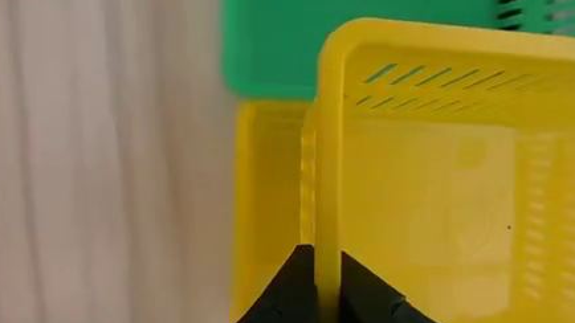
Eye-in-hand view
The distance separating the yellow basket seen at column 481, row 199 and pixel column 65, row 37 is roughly 0.19 metres.
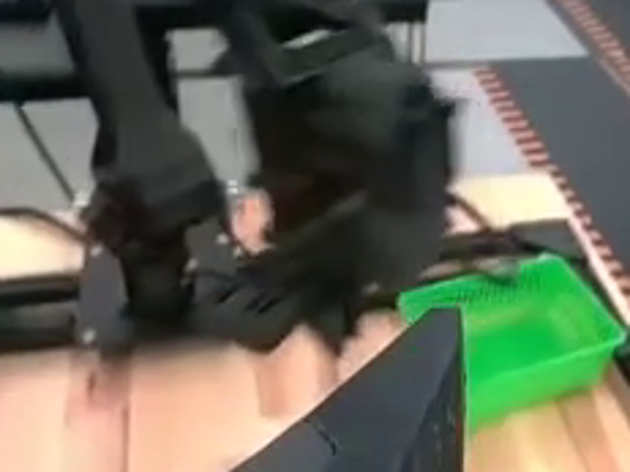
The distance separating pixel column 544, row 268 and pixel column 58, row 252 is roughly 0.43 metres.
